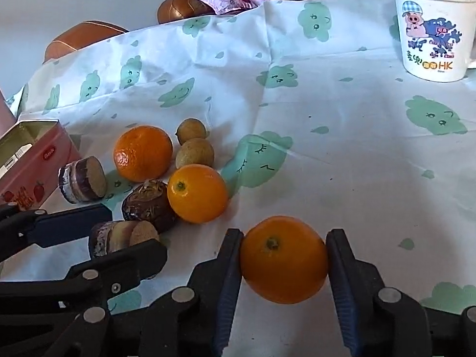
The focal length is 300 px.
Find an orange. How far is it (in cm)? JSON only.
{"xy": [283, 255], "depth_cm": 10.0}
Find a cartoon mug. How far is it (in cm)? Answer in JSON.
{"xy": [438, 14], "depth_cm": 22.5}
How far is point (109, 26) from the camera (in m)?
1.21
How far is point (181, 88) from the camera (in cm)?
34.8
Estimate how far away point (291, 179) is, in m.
0.19
